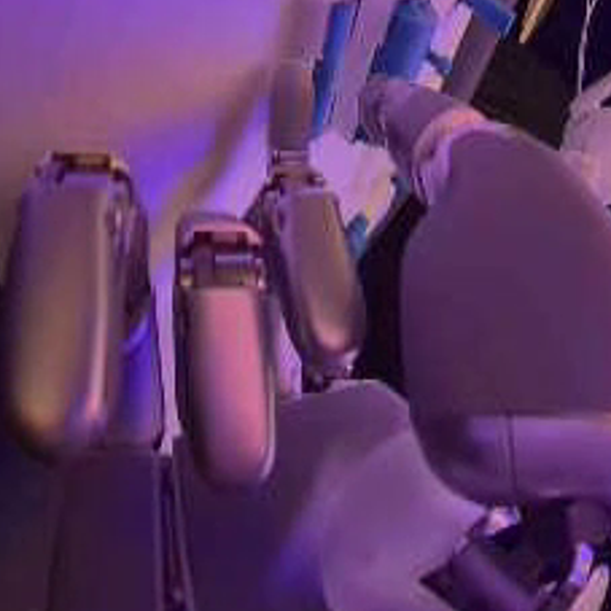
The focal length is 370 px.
Report the depth value at the spot at pixel column 79, row 63.
A: 6.6 cm B: 1.6 cm C: 3.2 cm D: 13.4 cm
A: 6.6 cm
Compute the depth of the spot at pixel column 184, row 187 in camera coordinates.
A: 2.9 cm B: 12.2 cm C: 6.0 cm D: 1.4 cm
B: 12.2 cm
Guess how far the spot at pixel column 219, row 92 is from the lens.
A: 10.7 cm B: 5.1 cm
A: 10.7 cm
Do you think the spot at pixel column 197, row 1 or the spot at pixel column 359, row 205 is closer to the camera?
A: the spot at pixel column 359, row 205 B: the spot at pixel column 197, row 1
B: the spot at pixel column 197, row 1
